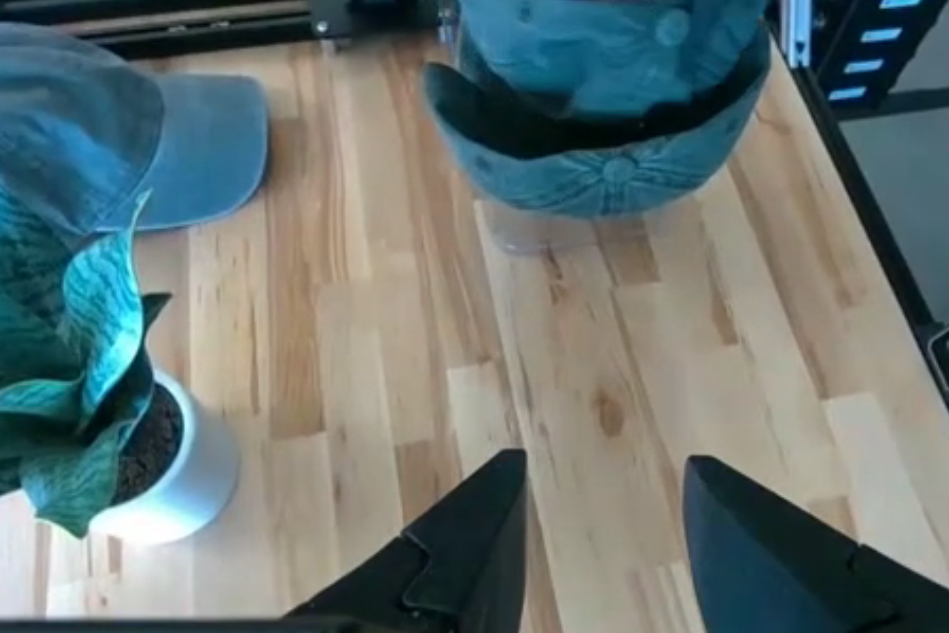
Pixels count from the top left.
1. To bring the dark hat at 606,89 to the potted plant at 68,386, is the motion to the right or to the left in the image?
left
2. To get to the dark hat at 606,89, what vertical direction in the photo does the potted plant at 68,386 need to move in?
up
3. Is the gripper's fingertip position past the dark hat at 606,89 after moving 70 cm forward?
yes
